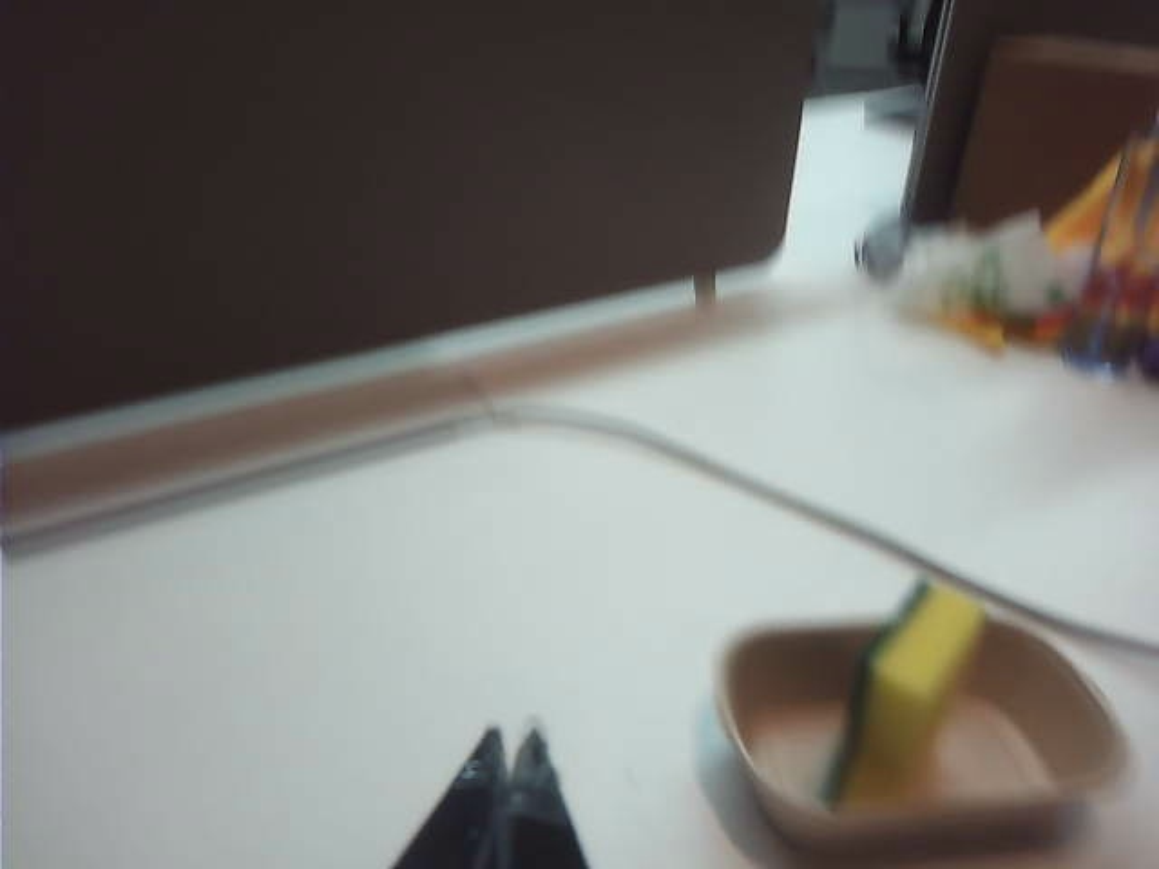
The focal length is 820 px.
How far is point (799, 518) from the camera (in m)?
0.605
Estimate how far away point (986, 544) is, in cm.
58.1
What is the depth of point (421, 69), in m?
0.651
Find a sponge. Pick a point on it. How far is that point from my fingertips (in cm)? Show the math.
Where the fingertips would meet: at (514, 766), depth ≈ 9.5 cm
Sponge: at (911, 665), depth ≈ 35.1 cm
Ahead = object depth − fingertip depth = 35.1 − 9.5 = 25.6 cm
Right of the fingertips ≈ 14.4 cm
Down from the fingertips ≈ 5.9 cm
Straight-line distance = √(ahead² + right² + down²) = √(25.6² + 14.4² + 5.9²) = 30.0 cm
